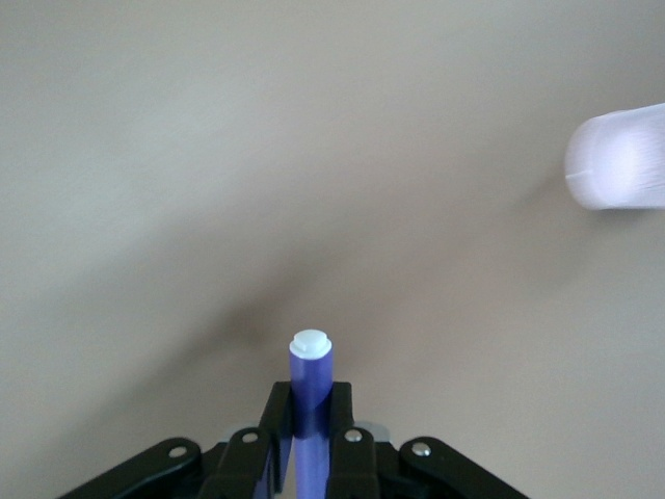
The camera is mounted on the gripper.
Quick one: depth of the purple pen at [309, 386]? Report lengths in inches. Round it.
6 in
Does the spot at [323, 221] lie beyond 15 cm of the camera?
Yes
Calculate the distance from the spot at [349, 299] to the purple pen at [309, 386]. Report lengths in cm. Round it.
14 cm
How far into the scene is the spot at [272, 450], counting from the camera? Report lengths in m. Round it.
0.12 m
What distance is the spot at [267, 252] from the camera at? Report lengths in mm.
258 mm
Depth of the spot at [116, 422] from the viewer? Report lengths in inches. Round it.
9 in
